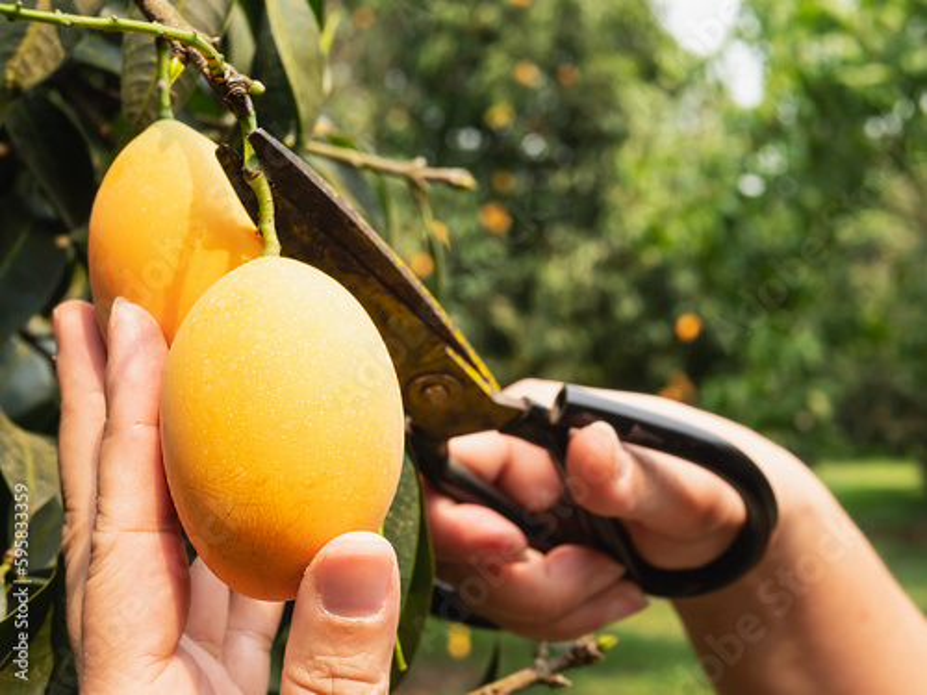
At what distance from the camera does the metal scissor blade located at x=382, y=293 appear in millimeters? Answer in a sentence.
The metal scissor blade located at x=382, y=293 sits about 316 millimeters away.
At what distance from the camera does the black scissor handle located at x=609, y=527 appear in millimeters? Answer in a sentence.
The black scissor handle located at x=609, y=527 sits about 420 millimeters away.
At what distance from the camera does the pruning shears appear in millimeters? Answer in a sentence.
The pruning shears sits about 348 millimeters away.
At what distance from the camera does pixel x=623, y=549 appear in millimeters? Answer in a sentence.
Pixel x=623, y=549 sits about 427 millimeters away.
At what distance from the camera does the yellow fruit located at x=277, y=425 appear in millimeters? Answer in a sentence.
The yellow fruit located at x=277, y=425 sits about 268 millimeters away.
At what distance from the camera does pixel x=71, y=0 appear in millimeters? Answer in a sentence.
Pixel x=71, y=0 sits about 322 millimeters away.
